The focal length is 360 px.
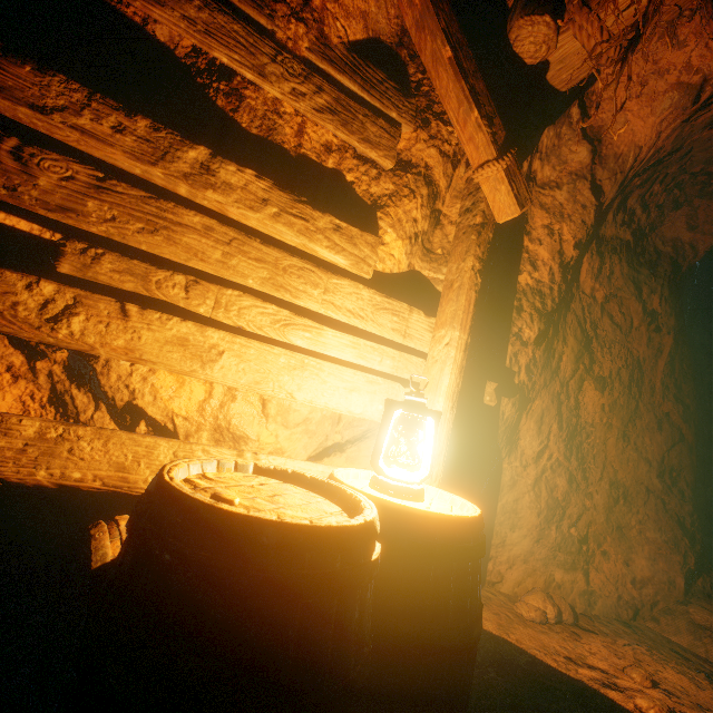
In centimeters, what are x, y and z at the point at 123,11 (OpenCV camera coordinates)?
(-115, -170, 176)

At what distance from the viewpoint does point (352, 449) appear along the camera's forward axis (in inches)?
106

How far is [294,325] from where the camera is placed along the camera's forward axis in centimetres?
186

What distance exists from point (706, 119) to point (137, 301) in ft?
14.8

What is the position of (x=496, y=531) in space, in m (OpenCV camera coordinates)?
(1.34, 1.68, 3.42)

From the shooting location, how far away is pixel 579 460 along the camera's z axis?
3.69 m

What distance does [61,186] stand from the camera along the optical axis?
4.63ft

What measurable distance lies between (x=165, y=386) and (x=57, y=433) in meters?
0.58

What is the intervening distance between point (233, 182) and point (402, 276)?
120cm

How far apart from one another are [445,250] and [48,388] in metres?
2.51

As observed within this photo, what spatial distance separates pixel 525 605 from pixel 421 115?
3859 mm

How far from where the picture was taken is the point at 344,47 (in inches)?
79.5

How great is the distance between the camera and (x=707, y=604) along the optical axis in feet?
11.1

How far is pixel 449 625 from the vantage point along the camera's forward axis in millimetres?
1081

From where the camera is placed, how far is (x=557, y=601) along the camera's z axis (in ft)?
10.6

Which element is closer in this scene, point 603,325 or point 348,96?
point 348,96

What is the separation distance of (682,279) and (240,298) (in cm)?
519

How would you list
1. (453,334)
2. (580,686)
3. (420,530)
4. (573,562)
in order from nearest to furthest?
(420,530), (453,334), (580,686), (573,562)

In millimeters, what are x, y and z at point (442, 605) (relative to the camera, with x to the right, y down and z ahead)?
(263, 758, 1085)

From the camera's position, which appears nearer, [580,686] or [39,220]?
[39,220]

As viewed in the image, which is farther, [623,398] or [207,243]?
[623,398]

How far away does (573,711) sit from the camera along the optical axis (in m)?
2.01

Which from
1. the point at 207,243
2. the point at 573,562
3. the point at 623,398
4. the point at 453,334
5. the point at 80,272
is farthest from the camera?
the point at 623,398
